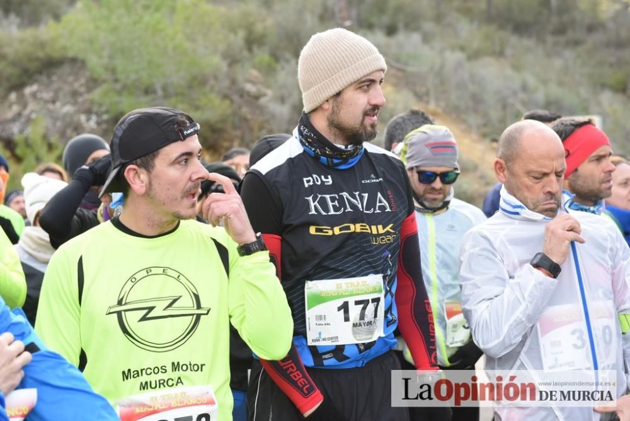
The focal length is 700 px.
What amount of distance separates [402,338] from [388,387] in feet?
3.43

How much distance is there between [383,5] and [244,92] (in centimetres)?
917

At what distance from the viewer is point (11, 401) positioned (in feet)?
7.45

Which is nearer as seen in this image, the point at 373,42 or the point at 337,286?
the point at 337,286

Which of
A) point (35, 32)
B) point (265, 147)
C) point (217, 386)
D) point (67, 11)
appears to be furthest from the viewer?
point (67, 11)

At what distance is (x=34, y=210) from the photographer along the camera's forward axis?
19.4 ft

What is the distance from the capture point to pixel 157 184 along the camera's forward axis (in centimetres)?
315

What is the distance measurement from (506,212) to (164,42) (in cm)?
1439

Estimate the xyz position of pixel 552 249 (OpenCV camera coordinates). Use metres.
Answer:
(1.20, 0.20, 3.56)

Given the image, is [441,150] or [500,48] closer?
[441,150]

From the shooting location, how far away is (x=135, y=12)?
17.1m

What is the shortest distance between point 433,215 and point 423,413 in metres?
1.35

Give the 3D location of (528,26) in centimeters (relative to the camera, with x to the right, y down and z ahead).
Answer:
(901, -779, 2978)

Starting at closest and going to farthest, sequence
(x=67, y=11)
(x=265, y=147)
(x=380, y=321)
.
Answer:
(x=380, y=321) < (x=265, y=147) < (x=67, y=11)

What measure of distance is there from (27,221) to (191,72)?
10.7m

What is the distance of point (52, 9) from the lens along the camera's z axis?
2658cm

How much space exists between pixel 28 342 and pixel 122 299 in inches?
23.3

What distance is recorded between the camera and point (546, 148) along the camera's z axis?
3.81m

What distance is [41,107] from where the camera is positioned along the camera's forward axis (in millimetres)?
18672

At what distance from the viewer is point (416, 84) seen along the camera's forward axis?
21047 mm

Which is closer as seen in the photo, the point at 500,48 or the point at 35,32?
the point at 35,32

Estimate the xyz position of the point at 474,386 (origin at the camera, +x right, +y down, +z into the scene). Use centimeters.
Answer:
(110, 122, 487)

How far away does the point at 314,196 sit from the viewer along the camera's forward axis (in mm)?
3557
